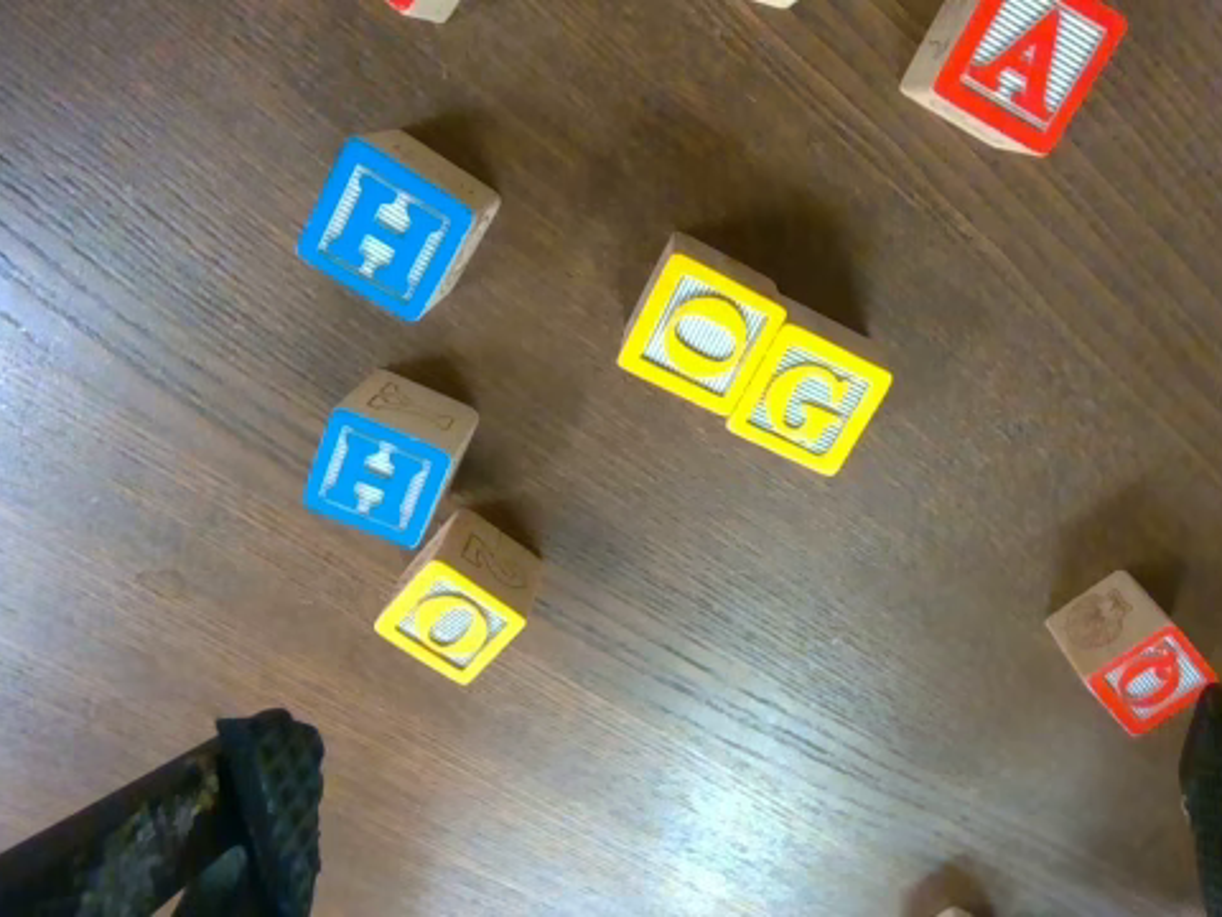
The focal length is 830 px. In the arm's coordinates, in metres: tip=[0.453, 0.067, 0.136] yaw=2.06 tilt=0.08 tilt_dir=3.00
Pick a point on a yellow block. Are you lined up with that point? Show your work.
Yellow block: pixel (813, 396)
Where the gripper would land: (702, 416)
Error right in the picture ≈ 0.027 m
Error up in the picture ≈ 0.005 m
Picture right, in the arm's axes = (cos(yaw), sin(yaw)) = (cos(2.06), sin(2.06)) = (-0.470, 0.883)
Picture up, in the arm's axes = (-sin(yaw), cos(yaw)) = (-0.883, -0.470)
Move = error right × picture right + error up × picture up = 0.027 × (-0.470, 0.883) + 0.005 × (-0.883, -0.470) = (-0.017, 0.021) m
New position = tip + move = (0.453, 0.067) + (-0.017, 0.021) = (0.436, 0.088) m
Length of the move = √((-0.017)² + 0.021²) = 0.027 m
Lined up (within 0.02 m)? 0.027 ≥ 0.02, so no
